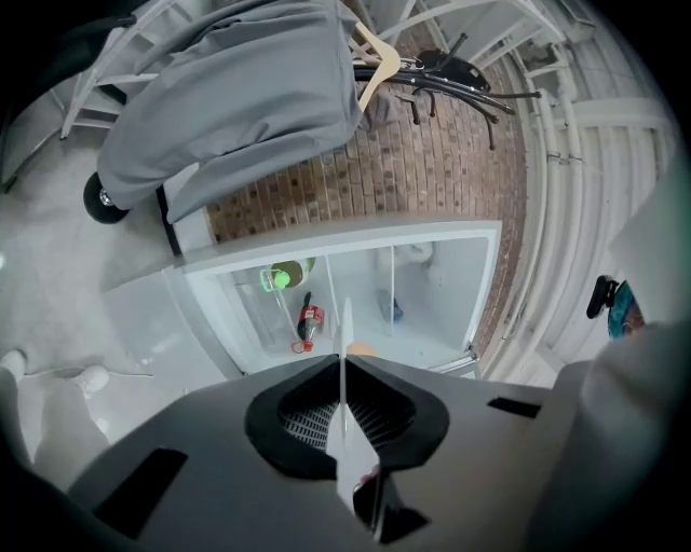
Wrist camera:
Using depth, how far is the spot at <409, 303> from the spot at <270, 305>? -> 640 mm
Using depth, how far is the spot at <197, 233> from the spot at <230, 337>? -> 705 mm
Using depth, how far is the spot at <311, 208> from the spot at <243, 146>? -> 508 mm
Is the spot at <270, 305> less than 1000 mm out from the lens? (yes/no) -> yes
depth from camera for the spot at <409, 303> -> 783 mm
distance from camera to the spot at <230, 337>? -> 415 mm
